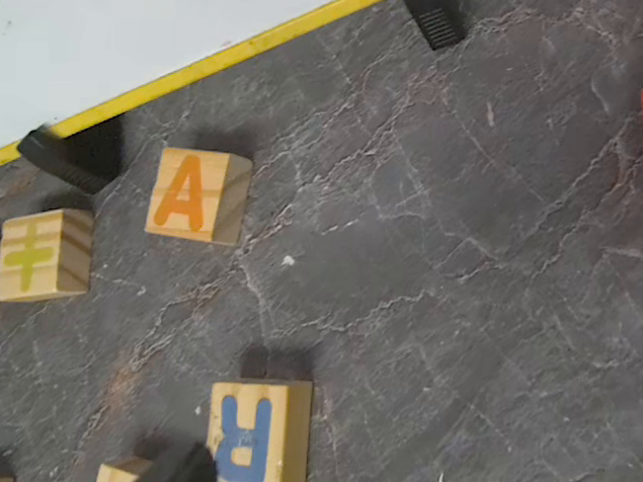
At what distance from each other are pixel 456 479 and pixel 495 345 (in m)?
0.038

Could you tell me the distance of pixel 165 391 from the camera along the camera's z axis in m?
0.274

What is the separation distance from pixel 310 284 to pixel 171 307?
2.33 inches

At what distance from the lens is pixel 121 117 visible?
304mm

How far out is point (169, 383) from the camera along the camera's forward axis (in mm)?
274

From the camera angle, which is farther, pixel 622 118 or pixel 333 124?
pixel 333 124

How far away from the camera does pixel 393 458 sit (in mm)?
224

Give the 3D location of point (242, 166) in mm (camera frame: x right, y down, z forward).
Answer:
(-27, -27, 260)

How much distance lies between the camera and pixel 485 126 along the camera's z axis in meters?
0.216

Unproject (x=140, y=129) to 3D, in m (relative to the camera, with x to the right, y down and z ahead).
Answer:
(-0.070, -0.045, 0.298)

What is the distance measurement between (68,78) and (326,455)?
0.157 meters

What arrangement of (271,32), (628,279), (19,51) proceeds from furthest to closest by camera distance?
(19,51), (271,32), (628,279)

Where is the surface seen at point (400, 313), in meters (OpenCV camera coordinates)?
(0.027, 0.022, 0.227)

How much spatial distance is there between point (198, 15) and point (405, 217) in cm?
9.8

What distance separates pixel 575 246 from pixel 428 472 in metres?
0.079

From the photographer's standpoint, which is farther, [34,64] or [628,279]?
[34,64]

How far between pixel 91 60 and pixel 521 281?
0.561 ft

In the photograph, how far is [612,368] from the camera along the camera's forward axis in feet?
0.619

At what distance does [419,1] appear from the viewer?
21.0 centimetres

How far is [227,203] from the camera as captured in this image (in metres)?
0.257

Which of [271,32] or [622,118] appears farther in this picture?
[271,32]

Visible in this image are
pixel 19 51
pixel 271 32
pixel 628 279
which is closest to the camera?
pixel 628 279

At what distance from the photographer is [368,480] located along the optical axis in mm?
228
